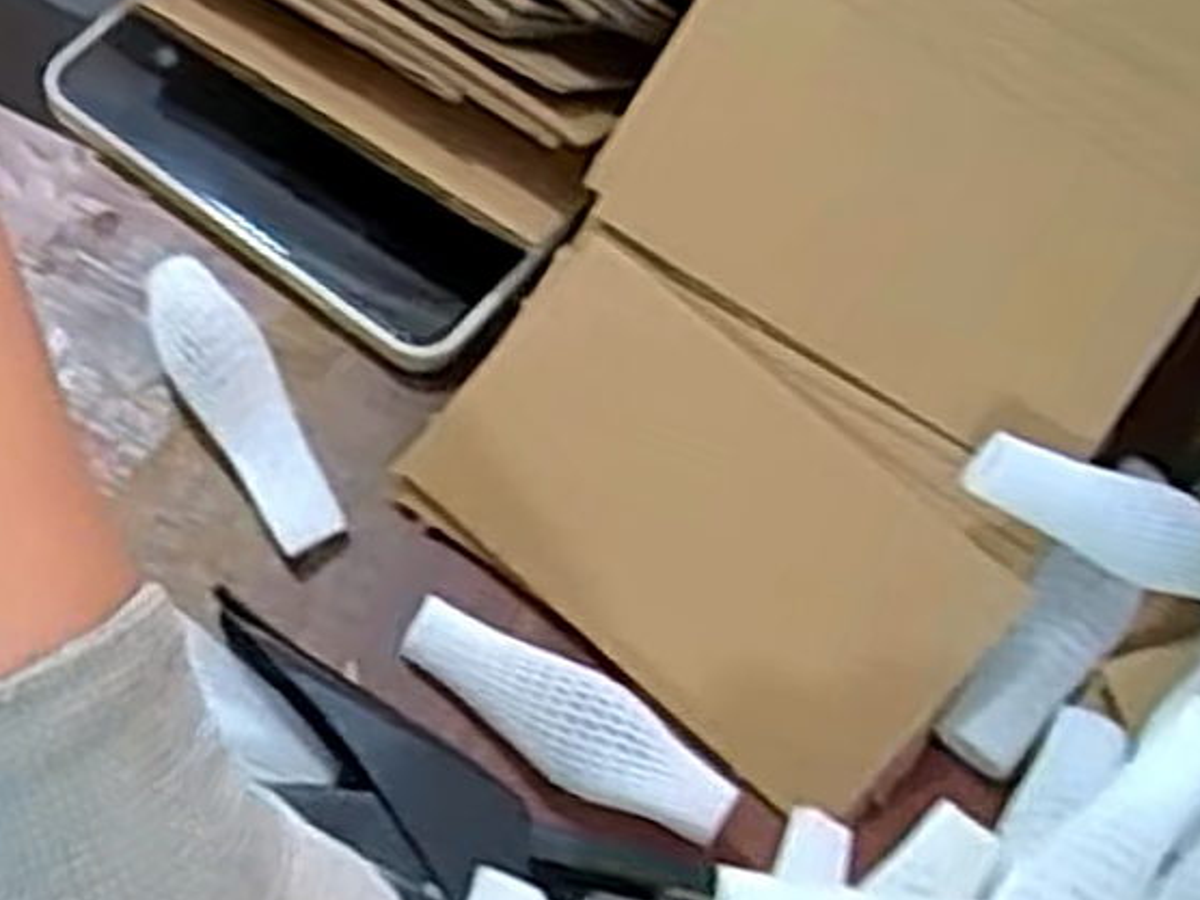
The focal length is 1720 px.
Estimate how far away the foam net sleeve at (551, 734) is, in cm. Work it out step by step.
Endpoints: (410, 620), (723, 826)
Physical size ≈ 9.0 cm
Size in the image = sqrt((723 - 410)^2 + (826 - 620)^2) = 375 px
Depth = focal length * physical size / size in the image = 1720 * 9.0 / 375 = 41.3 cm
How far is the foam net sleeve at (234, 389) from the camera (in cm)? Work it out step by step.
Endpoints: (163, 260), (318, 549)
Physical size ≈ 8.7 cm
Size in the image = sqrt((318 - 163)^2 + (549 - 260)^2) = 328 px
Depth = focal length * physical size / size in the image = 1720 * 8.7 / 328 = 45.6 cm
